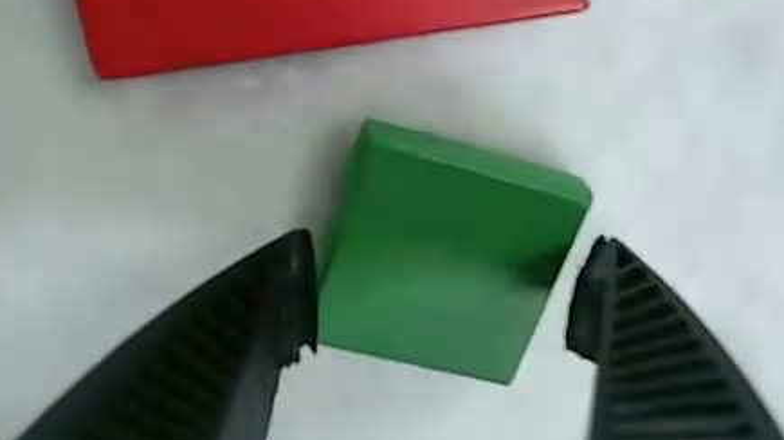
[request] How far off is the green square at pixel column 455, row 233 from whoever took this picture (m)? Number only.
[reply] 0.115
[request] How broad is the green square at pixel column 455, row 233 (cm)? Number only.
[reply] 3.3
